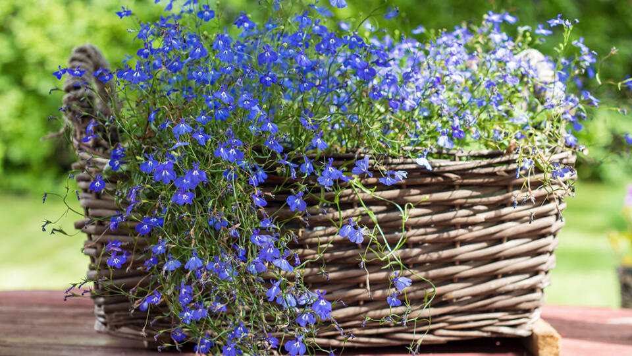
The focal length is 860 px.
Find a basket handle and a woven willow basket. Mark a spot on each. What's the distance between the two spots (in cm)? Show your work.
Basket handle: at (89, 101), depth ~ 57.0 cm
Woven willow basket: at (439, 243), depth ~ 57.0 cm
Offset across the image ~ 25.0 cm
Depth offset = 57.0 - 57.0 = 0.0 cm
Total distance = sqrt(offset across the image**2 + depth offset**2) = sqrt(25.0**2 + 0.0**2) = 25.0 cm
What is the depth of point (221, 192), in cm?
52.0
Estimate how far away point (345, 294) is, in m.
0.565
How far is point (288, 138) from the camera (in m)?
0.547
